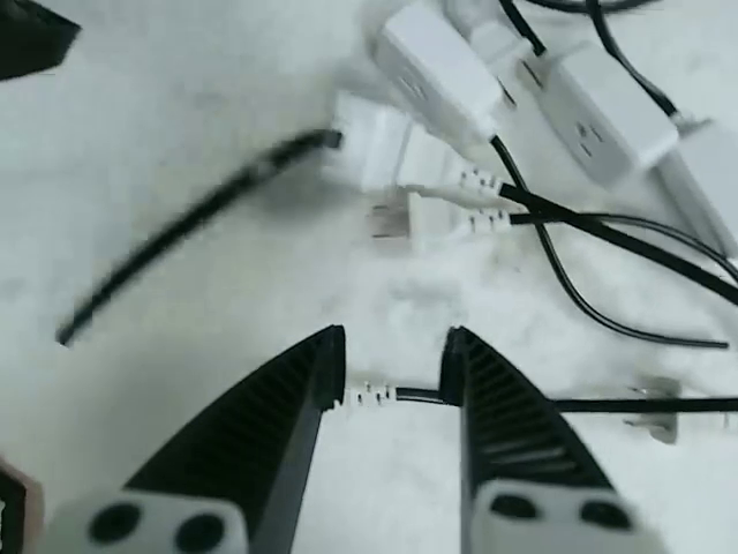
Along the camera's viewing axis, the two-prong plug at x=431, y=206 is 20.2 centimeters out.
Along the camera's viewing axis, pixel x=188, y=432 is 9.4 centimeters out.
Along the camera's viewing axis, the slotted socket at x=600, y=114 is 18.3 centimeters out.
Along the camera's viewing axis, the long socket at x=431, y=62 is 20.2 centimeters out.
Along the camera's viewing axis, pixel x=204, y=162 is 22.3 centimeters out.
Along the camera's viewing axis, pixel x=729, y=185 is 18.1 centimeters out.
